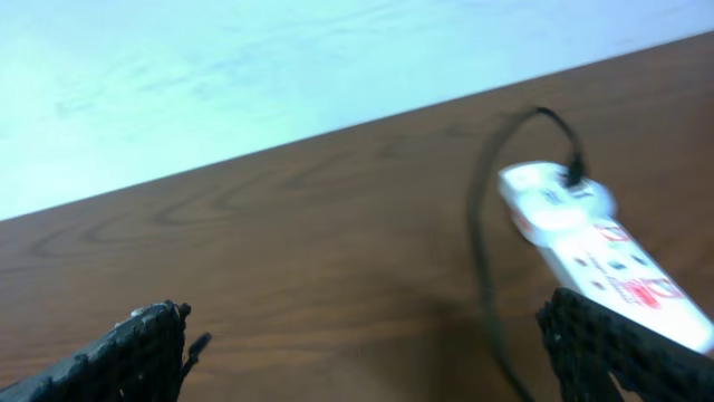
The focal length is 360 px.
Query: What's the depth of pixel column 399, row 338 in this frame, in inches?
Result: About 12 in.
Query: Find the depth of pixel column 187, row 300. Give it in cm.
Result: About 39 cm.
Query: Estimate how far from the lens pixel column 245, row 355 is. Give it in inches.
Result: About 13 in.
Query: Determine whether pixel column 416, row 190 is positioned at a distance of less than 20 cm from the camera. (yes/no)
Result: No.
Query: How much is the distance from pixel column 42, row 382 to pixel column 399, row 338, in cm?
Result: About 27 cm.
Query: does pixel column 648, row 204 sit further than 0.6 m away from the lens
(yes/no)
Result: No.
